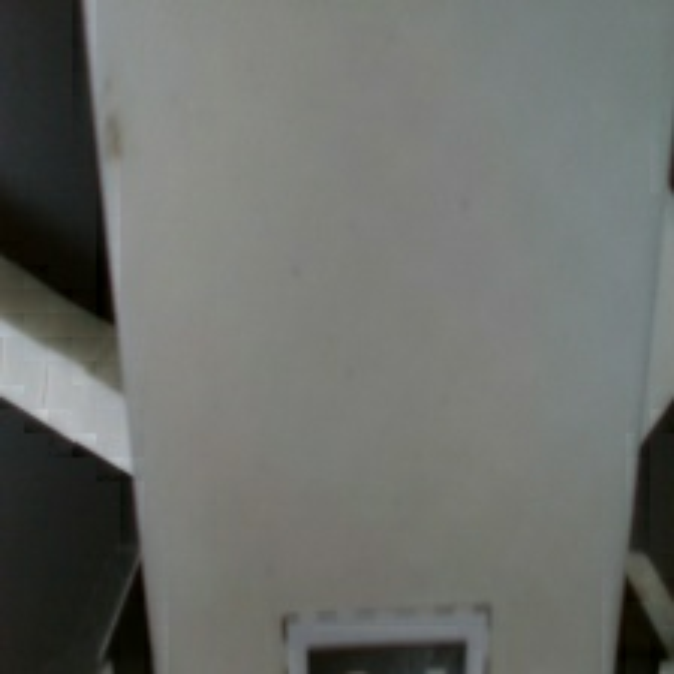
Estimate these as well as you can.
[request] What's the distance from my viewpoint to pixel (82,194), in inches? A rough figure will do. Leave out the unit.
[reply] 9
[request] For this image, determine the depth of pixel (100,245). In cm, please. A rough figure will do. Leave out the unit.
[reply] 22
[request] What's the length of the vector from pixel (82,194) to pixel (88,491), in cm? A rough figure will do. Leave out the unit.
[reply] 9
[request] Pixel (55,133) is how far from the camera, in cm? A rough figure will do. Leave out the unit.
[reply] 21
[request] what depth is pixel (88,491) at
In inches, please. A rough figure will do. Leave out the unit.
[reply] 10
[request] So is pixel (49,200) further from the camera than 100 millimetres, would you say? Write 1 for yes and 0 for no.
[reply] 1
